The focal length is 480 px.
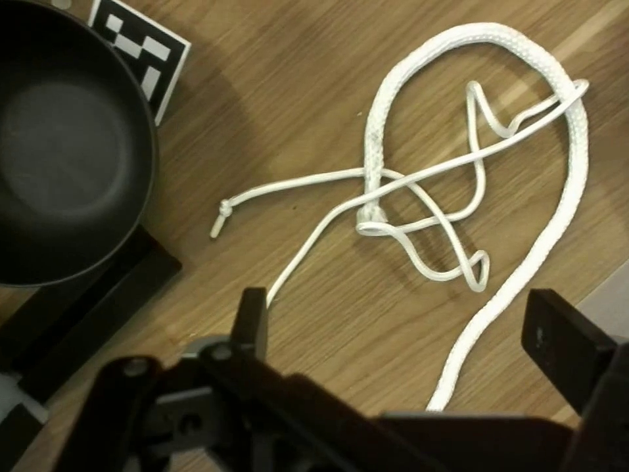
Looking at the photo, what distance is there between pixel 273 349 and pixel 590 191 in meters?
0.305

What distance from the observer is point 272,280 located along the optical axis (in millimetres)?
400

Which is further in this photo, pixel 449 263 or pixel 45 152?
pixel 449 263

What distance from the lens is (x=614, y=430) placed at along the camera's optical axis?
8.3 cm

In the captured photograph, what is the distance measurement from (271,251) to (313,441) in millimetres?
317

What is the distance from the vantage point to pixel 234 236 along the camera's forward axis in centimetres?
38.9

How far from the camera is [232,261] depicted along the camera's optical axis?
393mm

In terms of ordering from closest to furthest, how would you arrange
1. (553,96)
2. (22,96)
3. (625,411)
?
(625,411) < (22,96) < (553,96)

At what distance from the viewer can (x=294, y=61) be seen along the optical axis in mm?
368

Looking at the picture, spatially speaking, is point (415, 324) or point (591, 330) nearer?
point (591, 330)

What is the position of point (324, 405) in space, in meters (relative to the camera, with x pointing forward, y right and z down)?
(0.090, 0.002, 0.032)

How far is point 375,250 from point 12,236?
27.3 centimetres

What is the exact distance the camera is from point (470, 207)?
40.2 centimetres

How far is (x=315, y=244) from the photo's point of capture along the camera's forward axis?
0.399 m

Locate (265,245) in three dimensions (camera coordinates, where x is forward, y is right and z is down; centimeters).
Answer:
(39.3, -4.0, 0.8)

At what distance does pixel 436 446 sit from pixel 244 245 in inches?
12.41

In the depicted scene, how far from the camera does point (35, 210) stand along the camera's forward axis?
1.153 feet

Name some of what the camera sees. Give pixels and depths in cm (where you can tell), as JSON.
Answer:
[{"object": "thin cord", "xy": [311, 179]}, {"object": "thick cord", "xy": [578, 141]}, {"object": "black pan", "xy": [64, 150], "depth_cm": 34.9}, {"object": "ropes", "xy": [477, 155]}]
